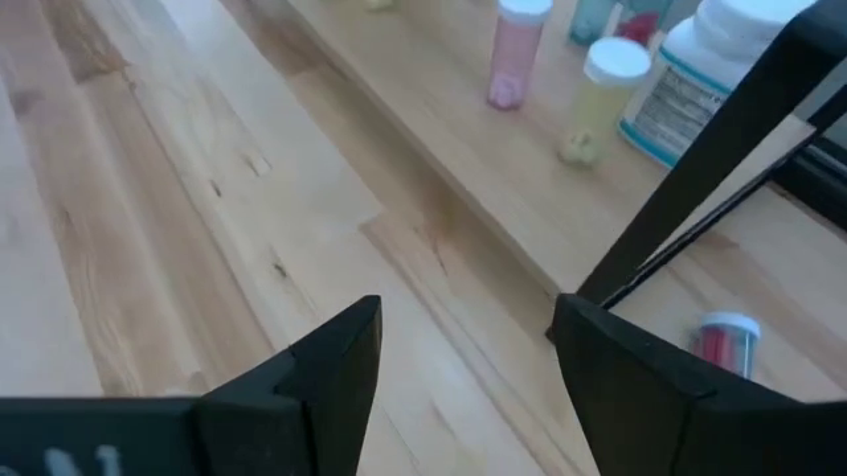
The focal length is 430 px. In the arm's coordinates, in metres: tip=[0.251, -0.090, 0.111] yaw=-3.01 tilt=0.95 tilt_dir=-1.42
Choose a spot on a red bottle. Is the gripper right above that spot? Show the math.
Red bottle: pixel (721, 347)
Where the gripper would land: (456, 416)
Offset right in the image ≈ 0.134 m
Offset up in the image ≈ 0.030 m
Image right, in the arm's axes = (cos(yaw), sin(yaw)) = (cos(-3.01), sin(-3.01)) = (-0.991, -0.131)
Image up, in the arm's axes = (-sin(yaw), cos(yaw)) = (0.131, -0.991)
Move = offset right * image right + offset up * image up = 0.134 * (-0.991, -0.131) + 0.030 * (0.131, -0.991) = (-0.129, -0.047) m
Target = tip + move = (0.251, -0.090) + (-0.129, -0.047) = (0.122, -0.137) m
Distance to move = sqrt((-0.129)^2 + (-0.047)^2) = 0.137 m
Lined up (within 0.02 m)? 0.137 >= 0.02, so no
